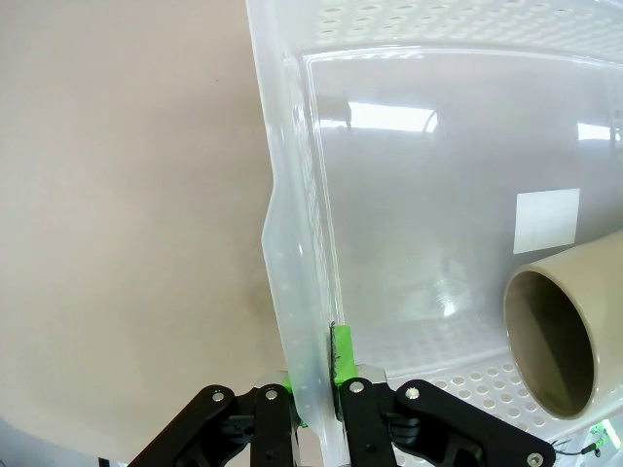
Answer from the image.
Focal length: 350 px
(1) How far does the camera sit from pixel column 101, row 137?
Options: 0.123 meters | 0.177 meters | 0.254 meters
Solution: 0.177 meters
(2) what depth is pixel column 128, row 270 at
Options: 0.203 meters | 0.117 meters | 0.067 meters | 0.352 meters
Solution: 0.203 meters
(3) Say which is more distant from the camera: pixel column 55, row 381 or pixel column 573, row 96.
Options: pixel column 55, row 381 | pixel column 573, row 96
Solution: pixel column 55, row 381
